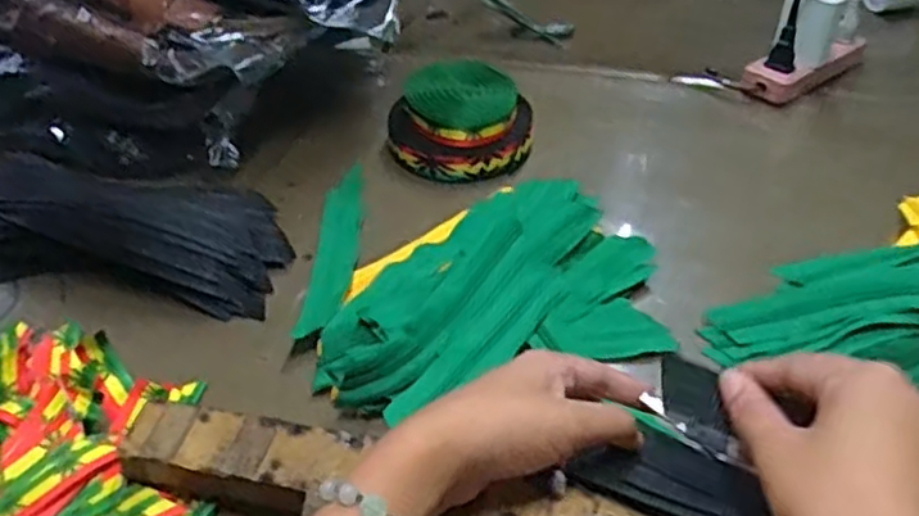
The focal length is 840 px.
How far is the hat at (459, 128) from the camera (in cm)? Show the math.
Edge pixels: (387, 120), (533, 120)
Actual size: about 11.5 cm
Size in the image = 533 - 387 = 146 px
Depth = focal length * actual size / size in the image = 840 * 11.5 / 146 = 66.2 cm
